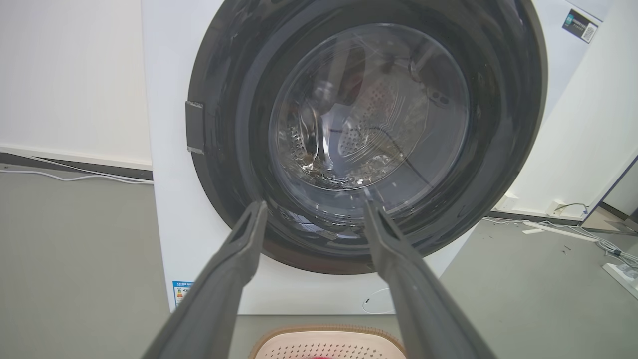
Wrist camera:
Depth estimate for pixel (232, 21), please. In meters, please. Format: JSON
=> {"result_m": 0.243}
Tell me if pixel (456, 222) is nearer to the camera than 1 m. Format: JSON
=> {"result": true}
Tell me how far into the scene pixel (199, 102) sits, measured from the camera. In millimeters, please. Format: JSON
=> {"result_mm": 270}
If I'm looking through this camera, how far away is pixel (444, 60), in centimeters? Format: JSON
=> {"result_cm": 31.0}
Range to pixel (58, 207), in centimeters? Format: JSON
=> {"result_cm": 71.3}
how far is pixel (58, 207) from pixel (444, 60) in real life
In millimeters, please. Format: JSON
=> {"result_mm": 1083}
